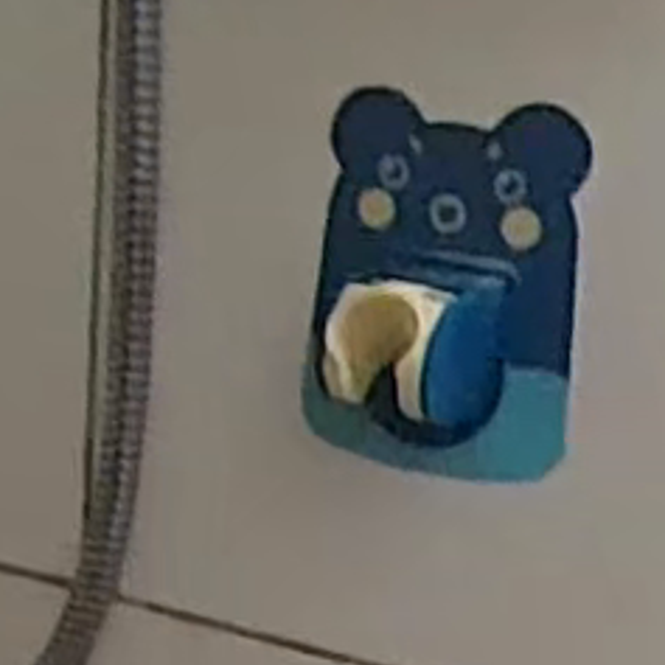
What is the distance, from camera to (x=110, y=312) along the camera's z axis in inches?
21.34

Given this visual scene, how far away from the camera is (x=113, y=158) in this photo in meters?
0.526

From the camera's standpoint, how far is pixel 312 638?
0.549 meters

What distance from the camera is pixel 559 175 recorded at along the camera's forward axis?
18.96 inches

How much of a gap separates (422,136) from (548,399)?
0.082 m

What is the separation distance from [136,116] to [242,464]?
4.40 inches

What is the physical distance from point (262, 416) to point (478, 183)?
0.101 meters

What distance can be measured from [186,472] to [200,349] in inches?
1.59

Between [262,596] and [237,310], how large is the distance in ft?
0.306

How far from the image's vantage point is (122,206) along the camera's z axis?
0.531 metres

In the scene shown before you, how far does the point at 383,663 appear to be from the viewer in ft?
1.792

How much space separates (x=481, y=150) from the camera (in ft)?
1.606

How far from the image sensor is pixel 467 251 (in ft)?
1.623

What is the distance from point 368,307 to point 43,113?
19.1 centimetres

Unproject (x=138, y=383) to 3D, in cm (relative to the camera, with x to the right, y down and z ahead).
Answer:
(-6.1, 1.6, 54.4)

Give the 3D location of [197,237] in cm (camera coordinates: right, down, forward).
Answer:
(-4.1, -2.9, 53.2)

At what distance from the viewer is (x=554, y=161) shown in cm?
48.2

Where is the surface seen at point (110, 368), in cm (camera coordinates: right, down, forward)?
(-7.0, 1.1, 54.4)
